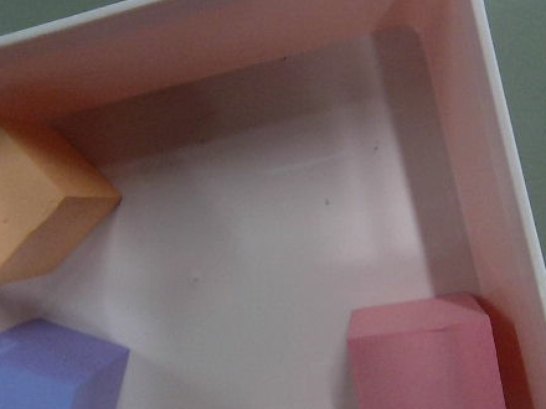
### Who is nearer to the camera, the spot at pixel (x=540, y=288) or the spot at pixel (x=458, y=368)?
spot at pixel (x=540, y=288)

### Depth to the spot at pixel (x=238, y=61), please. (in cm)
31.2

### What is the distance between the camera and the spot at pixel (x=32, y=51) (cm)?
24.9

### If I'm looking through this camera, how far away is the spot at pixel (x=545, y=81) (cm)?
29.6

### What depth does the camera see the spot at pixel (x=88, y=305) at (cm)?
34.4

